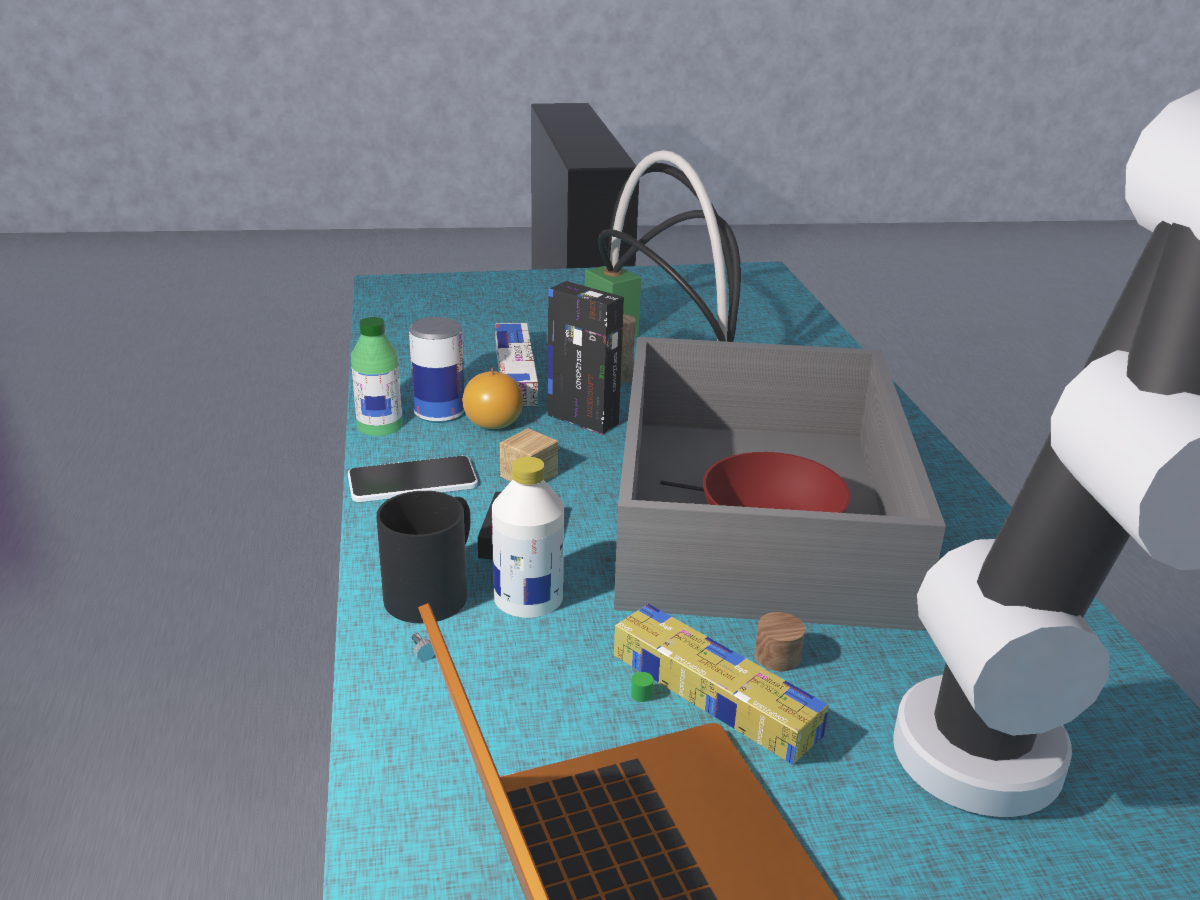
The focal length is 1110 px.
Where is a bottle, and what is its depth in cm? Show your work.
Location: (376, 380)
Edge pixels: (371, 317), (380, 435)
Apparent size = sqrt((380 - 371)**2 + (435 - 317)**2) = 118 px
Real size ~ 14.9 cm
Distance = focal length * real size / apparent size = 1110 * 14.9 / 118 = 140.2 cm
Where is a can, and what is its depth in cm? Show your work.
Location: (437, 369)
Edge pixels: (435, 317), (438, 422)
Apparent size = sqrt((438 - 435)**2 + (422 - 317)**2) = 105 px
Real size ~ 13.2 cm
Distance = focal length * real size / apparent size = 1110 * 13.2 / 105 = 139.5 cm
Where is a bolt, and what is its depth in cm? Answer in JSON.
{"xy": [422, 648], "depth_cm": 100.6}
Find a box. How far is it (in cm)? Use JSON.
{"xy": [517, 358], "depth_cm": 151.4}
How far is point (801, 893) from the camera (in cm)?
78.8
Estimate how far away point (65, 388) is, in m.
3.156
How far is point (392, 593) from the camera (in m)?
1.056
